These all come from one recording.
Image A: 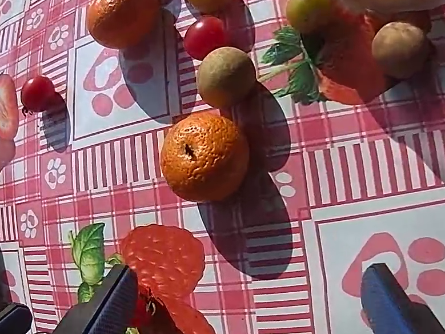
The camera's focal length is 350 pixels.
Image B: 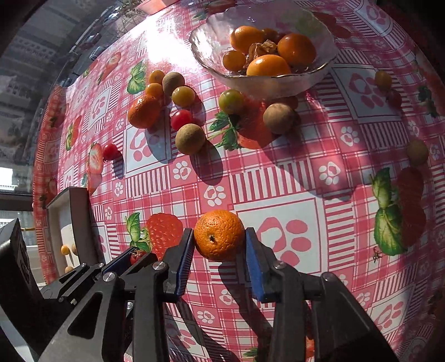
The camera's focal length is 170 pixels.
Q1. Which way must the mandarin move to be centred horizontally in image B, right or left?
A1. Left

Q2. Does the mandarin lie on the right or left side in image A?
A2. Left

